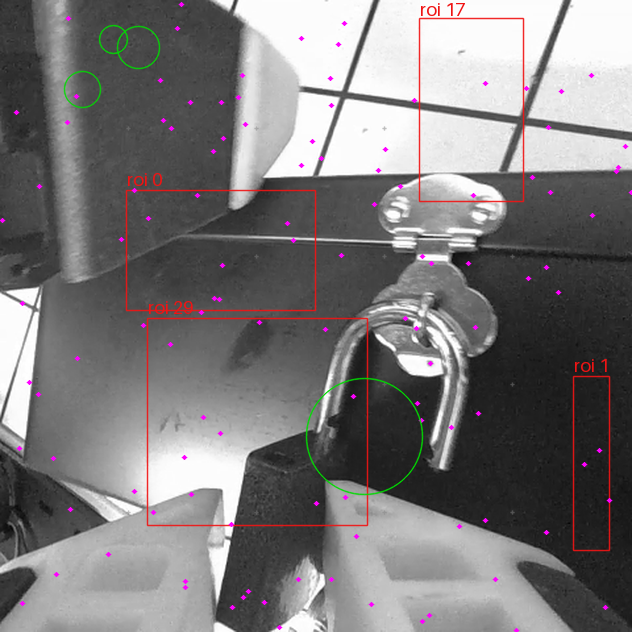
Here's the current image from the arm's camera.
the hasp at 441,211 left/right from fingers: right by 34 millimeters
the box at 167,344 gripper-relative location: left by 26 millimeters / up by 6 millimeters / forward by 51 millimeters
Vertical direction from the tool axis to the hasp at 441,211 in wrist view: up
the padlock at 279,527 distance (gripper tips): 13 millimeters
